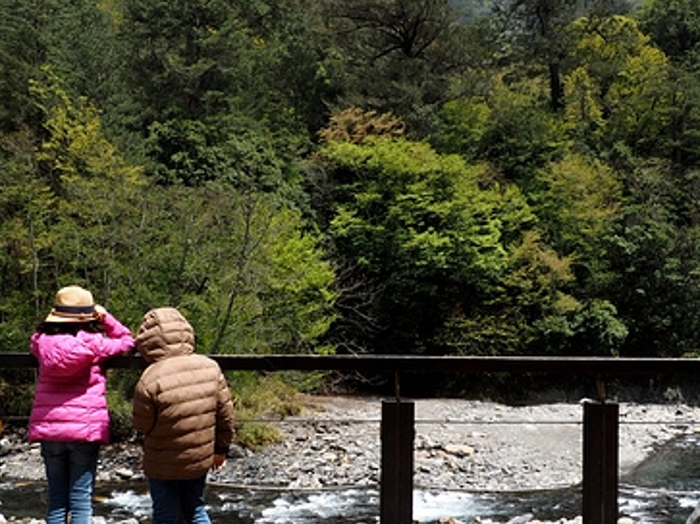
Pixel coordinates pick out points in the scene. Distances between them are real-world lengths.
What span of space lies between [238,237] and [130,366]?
42.4ft

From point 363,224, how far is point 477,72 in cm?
743

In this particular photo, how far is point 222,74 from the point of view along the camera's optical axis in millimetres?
24075

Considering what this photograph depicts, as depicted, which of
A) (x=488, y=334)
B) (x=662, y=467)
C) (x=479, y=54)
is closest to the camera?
(x=662, y=467)

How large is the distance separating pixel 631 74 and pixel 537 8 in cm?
427

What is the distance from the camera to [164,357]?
319 centimetres

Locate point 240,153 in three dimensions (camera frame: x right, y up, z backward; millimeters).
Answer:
(-2943, 2908, -21986)

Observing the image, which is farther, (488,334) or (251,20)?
(251,20)

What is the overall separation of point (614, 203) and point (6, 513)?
20.2m

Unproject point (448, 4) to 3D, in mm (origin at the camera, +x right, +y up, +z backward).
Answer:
(3114, 8133, -26144)

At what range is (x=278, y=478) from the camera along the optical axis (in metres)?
13.0

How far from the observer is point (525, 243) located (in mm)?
23052

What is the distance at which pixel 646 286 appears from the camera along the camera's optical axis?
23.3 metres

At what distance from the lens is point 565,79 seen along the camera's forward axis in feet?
99.0

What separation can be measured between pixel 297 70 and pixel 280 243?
35.4 feet

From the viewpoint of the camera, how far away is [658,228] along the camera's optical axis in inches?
923

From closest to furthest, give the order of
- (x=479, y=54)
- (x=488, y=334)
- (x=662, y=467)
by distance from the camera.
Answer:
(x=662, y=467), (x=488, y=334), (x=479, y=54)

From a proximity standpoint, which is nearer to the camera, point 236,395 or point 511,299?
point 236,395

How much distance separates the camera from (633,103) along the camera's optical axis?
28.7 meters

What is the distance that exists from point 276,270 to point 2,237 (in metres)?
5.82

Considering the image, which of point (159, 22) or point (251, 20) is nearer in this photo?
point (159, 22)

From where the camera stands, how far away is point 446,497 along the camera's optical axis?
1121 centimetres

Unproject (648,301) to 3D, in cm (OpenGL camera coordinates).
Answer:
(855, -114, -2334)
